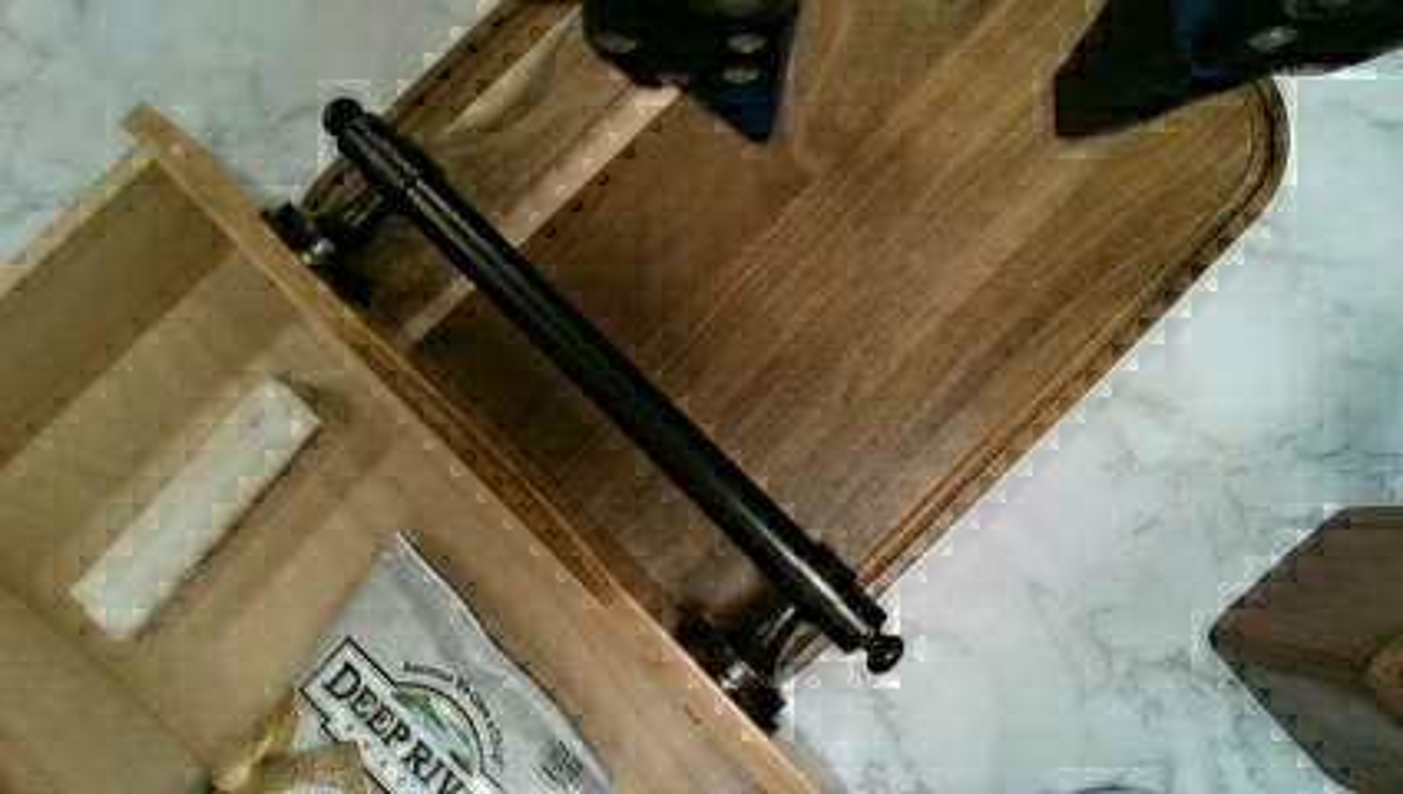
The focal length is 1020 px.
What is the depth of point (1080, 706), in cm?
44.0
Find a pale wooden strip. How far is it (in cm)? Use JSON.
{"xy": [200, 504], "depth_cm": 39.7}
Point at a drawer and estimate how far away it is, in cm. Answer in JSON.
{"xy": [100, 332], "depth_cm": 43.0}
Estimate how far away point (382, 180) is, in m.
0.393
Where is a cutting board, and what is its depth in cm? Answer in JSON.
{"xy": [928, 312], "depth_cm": 45.2}
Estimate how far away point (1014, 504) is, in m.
0.453
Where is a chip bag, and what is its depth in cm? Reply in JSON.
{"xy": [428, 709], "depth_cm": 39.6}
